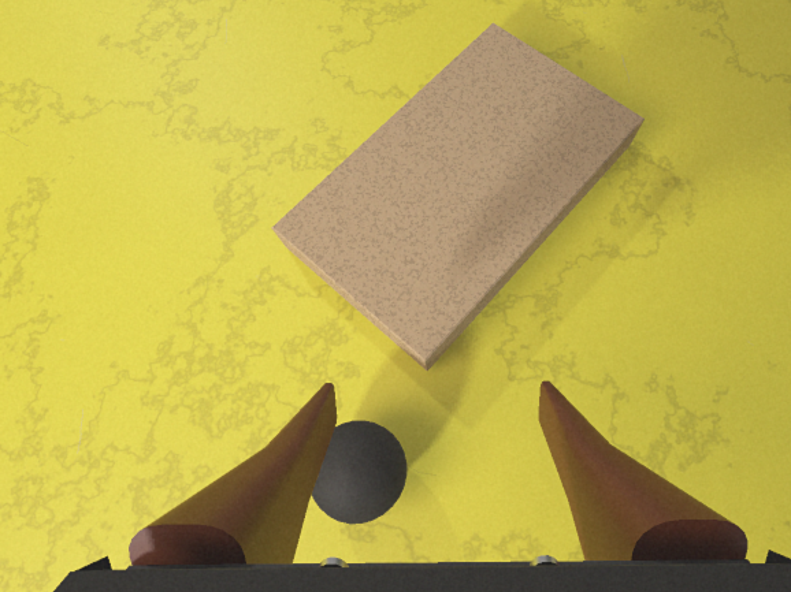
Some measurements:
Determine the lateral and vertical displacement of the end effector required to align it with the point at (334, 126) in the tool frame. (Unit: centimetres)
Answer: left: 5.8 centimeters; up: 8.9 centimeters
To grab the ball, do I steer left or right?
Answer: left
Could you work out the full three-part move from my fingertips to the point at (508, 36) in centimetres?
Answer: right: 3.9 centimeters; up: 13.4 centimeters; forward: 15.3 centimeters
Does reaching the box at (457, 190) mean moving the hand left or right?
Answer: right
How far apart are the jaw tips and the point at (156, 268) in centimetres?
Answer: roughly 17.8 centimeters
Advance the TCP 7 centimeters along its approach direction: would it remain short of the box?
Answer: yes
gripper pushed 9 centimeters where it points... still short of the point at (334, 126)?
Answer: yes
